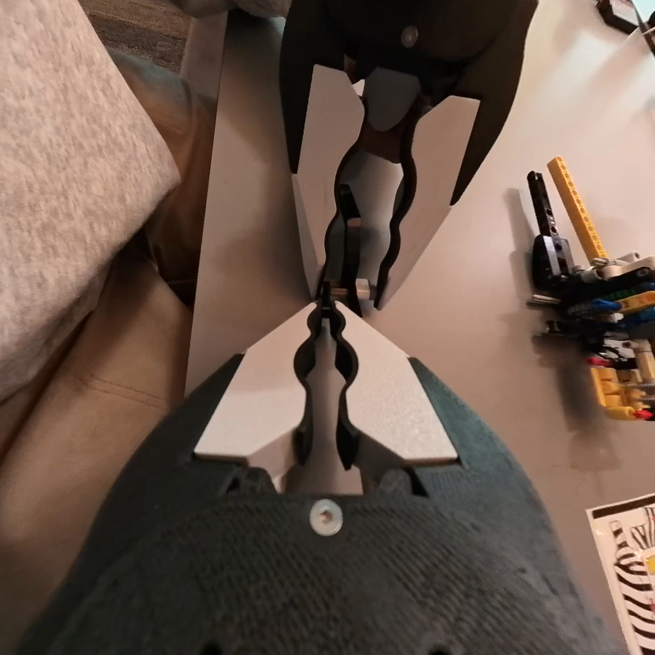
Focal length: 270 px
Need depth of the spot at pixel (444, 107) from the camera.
11.6 cm.
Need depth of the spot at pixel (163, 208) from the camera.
22.7 cm.
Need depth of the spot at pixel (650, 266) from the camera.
16.6 cm.
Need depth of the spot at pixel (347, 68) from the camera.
12.6 cm.
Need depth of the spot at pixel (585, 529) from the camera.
16.5 cm.
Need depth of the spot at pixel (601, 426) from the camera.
19.1 cm.
